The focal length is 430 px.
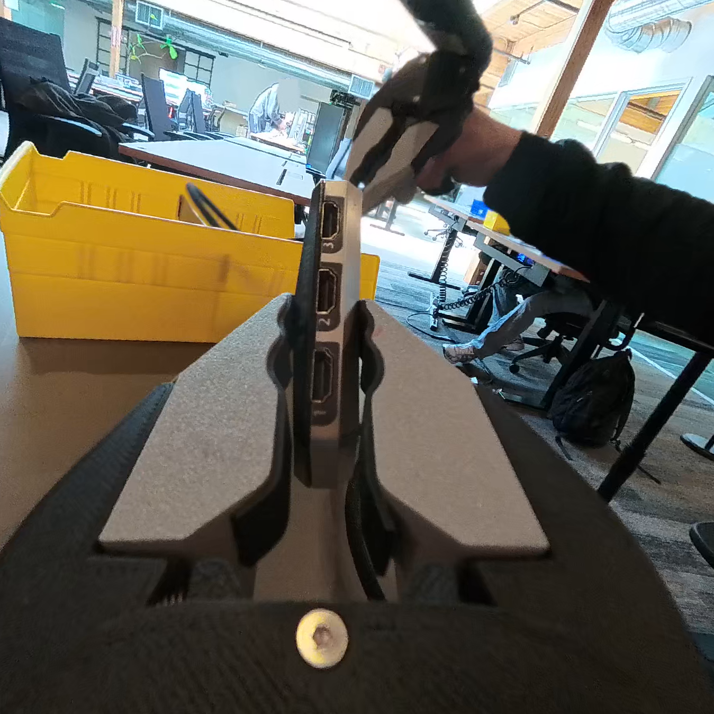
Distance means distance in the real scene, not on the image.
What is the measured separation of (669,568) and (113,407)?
1904mm

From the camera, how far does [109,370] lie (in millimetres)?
283

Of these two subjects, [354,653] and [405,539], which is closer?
[354,653]

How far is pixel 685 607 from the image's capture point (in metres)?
1.414

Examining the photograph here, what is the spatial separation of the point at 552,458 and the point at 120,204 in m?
0.486

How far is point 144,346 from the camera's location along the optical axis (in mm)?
324

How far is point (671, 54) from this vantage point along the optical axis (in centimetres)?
419.2

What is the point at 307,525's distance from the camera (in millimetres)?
226

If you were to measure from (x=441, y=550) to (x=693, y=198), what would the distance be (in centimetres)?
44.8

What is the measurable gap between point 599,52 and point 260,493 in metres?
6.409

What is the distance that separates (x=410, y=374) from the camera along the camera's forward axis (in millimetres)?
99

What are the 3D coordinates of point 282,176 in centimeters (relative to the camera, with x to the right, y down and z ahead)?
(-36.7, -87.1, 199.6)

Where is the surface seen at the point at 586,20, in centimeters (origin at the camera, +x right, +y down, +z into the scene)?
(191.1, -284.3, 364.1)

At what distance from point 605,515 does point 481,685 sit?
1.44 inches

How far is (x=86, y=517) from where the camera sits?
0.065 meters

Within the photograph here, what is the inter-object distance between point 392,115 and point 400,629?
1.343 ft

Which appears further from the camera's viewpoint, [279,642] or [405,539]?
[405,539]

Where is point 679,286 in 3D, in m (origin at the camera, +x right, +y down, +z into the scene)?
(0.275, -0.062, 0.387)

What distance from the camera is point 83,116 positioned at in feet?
5.765

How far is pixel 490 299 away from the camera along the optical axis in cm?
322.5
